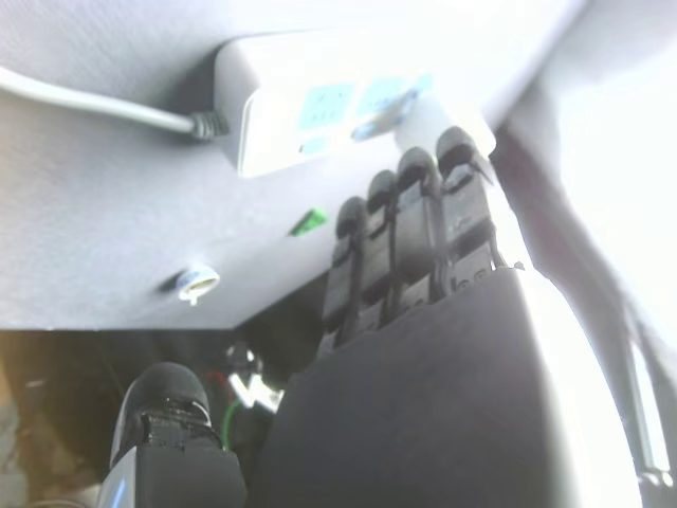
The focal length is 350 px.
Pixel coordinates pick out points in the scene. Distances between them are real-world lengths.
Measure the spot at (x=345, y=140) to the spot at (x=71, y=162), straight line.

~15.3cm.

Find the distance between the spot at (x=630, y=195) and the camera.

~48.3cm.

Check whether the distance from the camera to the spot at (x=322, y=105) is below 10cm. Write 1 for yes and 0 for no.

0

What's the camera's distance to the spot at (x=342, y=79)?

~18.1cm.

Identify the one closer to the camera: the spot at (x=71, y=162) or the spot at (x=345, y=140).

The spot at (x=71, y=162).

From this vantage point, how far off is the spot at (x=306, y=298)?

~80.7cm.

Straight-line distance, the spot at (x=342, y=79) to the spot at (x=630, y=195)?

~49.0cm.

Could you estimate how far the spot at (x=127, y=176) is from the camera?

~19.5cm.

